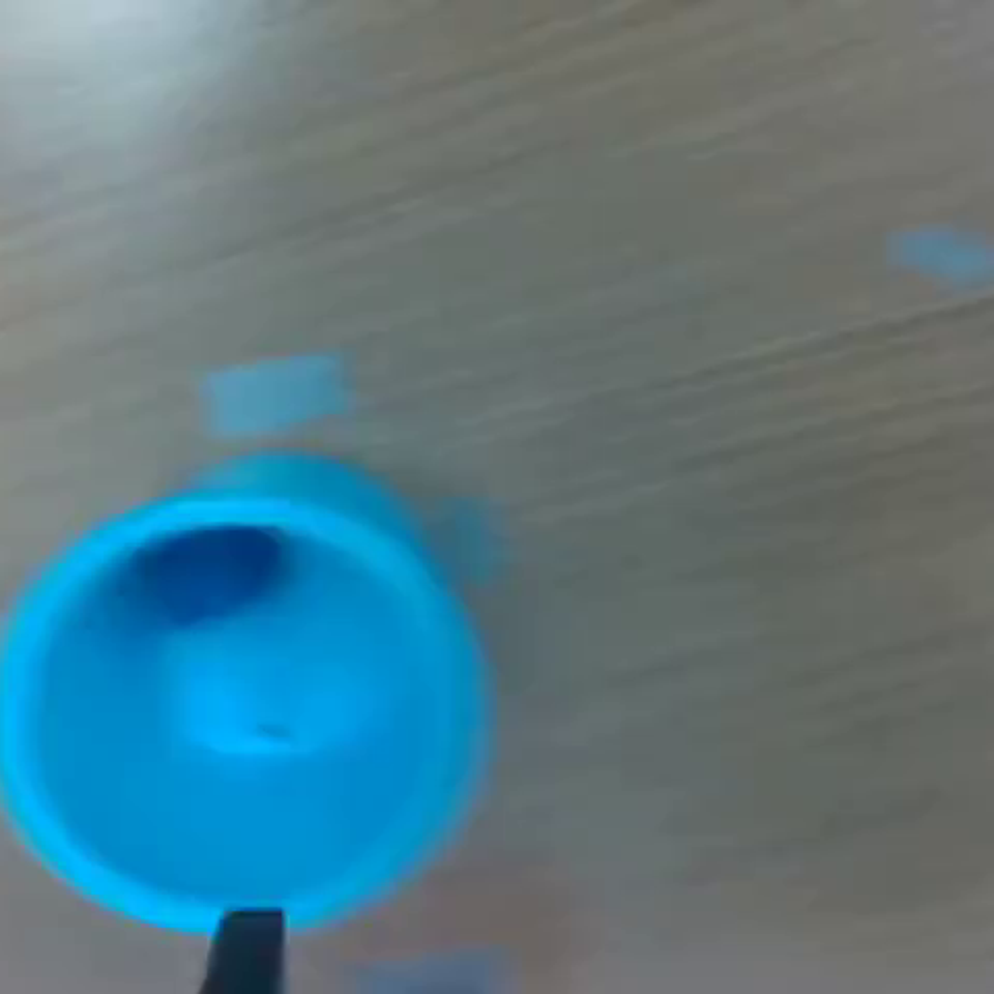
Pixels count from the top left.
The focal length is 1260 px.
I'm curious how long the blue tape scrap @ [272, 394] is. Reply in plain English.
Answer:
It's 3.5 cm long.
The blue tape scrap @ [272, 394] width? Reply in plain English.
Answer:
roughly 1.9 cm
